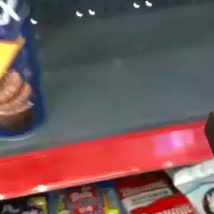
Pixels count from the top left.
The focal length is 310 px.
Q: Would you say the spot at column 152, row 117 lies more than 50 centimetres from where the camera is? Reply YES or NO.
A: NO
Q: Camera distance of the spot at column 183, row 98 in centimeters? A rough figure will do.
A: Measured from the camera, the spot at column 183, row 98 is 35 centimetres away.
Q: how far between the spot at column 72, row 87 and the spot at column 152, row 117
Use centimeters. A rough figure will do.
A: The spot at column 72, row 87 and the spot at column 152, row 117 sit about 11 centimetres from each other.
Q: Which is farther away in this picture, the spot at column 200, row 108 or the spot at column 35, row 147?
A: Comparing how far the spot at column 200, row 108 and the spot at column 35, row 147 are from the camera, the farther is the spot at column 200, row 108.
